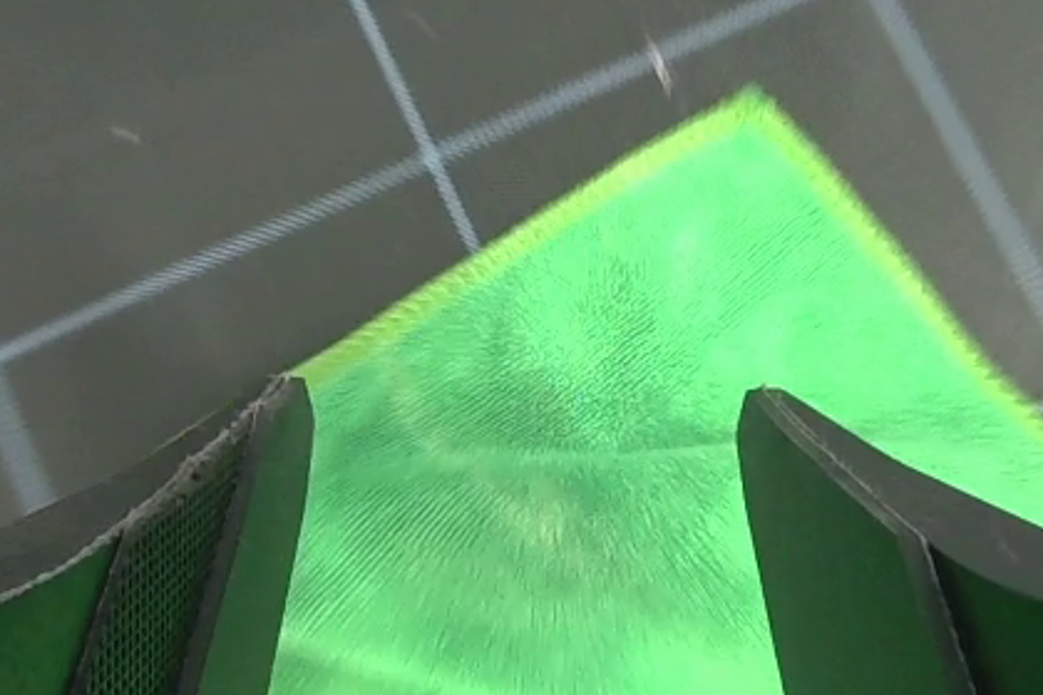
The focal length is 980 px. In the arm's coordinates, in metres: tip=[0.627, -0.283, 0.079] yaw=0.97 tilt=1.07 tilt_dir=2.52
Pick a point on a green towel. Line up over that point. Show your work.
Green towel: at (525, 676)
Spot straight below the gripper: (520, 425)
Error right in the image ~ 0.001 m
Error up in the image ~ -0.051 m
Image right, in the arm's axes = (cos(yaw), sin(yaw)) = (cos(0.97), sin(0.97)) = (0.565, 0.825)
Image up, in the arm's axes = (-sin(yaw), cos(yaw)) = (-0.825, 0.565)
Move = error right * image right + error up * image up = 0.001 * (0.565, 0.825) + (-0.051) * (-0.825, 0.565) = (0.043, -0.028) m
Goal = tip + move = (0.627, -0.283) + (0.043, -0.028) = (0.670, -0.311) m
Distance to move = sqrt(0.043**2 + (-0.028)**2) = 0.051 m
Already lined up (within 0.02 m)? 0.051 >= 0.02, so no
